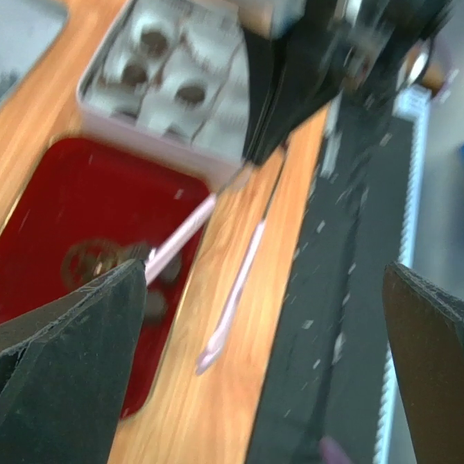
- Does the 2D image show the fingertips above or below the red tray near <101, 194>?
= Below
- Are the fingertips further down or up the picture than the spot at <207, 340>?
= Up
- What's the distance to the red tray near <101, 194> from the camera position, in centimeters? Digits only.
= 43
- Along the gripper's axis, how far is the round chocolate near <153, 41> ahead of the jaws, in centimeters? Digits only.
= 38
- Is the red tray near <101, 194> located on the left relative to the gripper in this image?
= Yes
